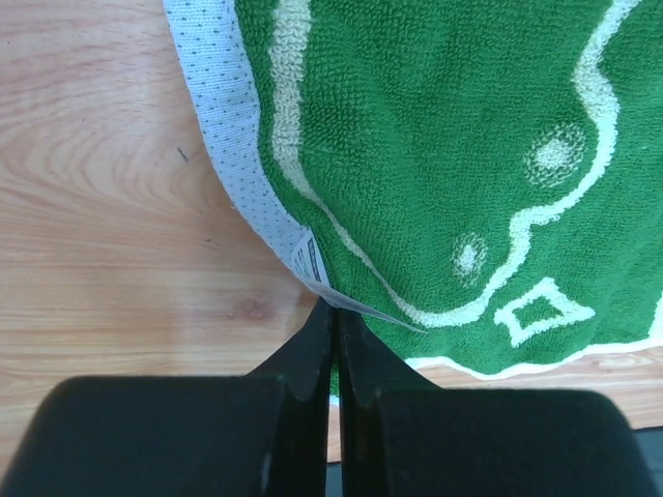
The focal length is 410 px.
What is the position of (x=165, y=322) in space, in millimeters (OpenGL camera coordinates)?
(-61, -25, -142)

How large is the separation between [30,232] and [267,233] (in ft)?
0.219

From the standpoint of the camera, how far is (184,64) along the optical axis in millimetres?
95

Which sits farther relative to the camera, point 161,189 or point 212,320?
point 212,320

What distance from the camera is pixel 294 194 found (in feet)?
0.397

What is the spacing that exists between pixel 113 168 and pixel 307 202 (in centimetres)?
5.4

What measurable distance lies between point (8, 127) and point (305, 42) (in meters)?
0.075

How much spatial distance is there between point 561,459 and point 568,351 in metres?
0.187

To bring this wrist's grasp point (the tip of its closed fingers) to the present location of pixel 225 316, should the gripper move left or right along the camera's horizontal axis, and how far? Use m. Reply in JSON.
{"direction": "left", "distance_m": 0.040}

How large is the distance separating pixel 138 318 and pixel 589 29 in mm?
163

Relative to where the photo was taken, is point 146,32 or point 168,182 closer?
point 146,32

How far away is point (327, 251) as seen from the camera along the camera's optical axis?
133 mm

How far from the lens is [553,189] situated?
0.135 metres

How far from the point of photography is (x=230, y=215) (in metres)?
0.123

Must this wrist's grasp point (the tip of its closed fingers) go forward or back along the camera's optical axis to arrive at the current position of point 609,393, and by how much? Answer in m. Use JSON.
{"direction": "forward", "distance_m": 0.090}

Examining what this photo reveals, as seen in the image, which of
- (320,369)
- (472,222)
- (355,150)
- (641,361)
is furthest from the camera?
(641,361)

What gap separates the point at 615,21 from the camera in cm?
10.7

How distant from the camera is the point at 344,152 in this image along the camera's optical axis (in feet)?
0.368

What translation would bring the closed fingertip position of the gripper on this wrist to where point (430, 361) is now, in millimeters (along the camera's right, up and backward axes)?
(41, -28, -27)

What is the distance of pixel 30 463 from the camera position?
0.096 feet

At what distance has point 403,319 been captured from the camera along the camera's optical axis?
0.157m

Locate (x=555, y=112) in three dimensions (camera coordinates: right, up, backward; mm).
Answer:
(65, 42, -120)

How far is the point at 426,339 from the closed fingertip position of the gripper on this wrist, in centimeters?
4.4

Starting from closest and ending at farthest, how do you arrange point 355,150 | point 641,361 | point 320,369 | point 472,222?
point 320,369, point 355,150, point 472,222, point 641,361

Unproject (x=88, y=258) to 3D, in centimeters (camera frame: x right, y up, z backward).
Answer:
(-7.6, -0.2, -12.2)

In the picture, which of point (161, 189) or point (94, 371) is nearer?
point (161, 189)

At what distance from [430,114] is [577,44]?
4.3 cm
